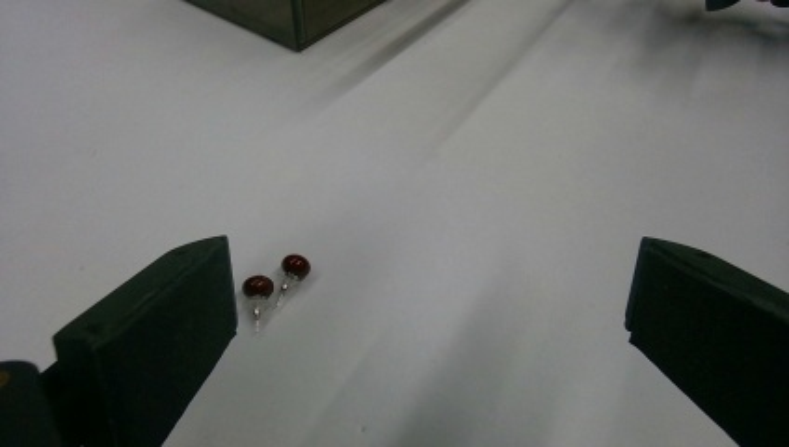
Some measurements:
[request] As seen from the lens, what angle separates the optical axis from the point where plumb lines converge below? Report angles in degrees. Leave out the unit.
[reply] 36
